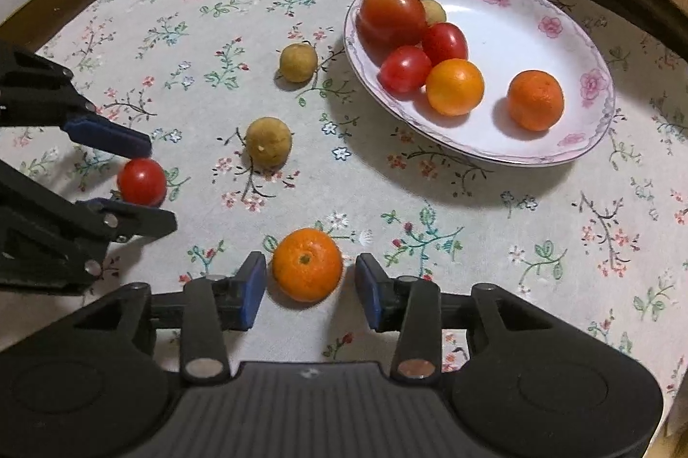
(1) Straight-line distance, the mandarin at (307,264) to the flowered plate at (543,2)?
[A] 17 centimetres [B] 8 centimetres [C] 26 centimetres [D] 11 centimetres
Solution: [C]
(2) What's the minimum gripper opening that fits around the mandarin? Roughly is fine.
Solution: 3 centimetres
(3) How far is the mandarin from where the picture was taken?
[A] 14 centimetres [B] 10 centimetres [C] 21 centimetres [D] 31 centimetres
Solution: [A]
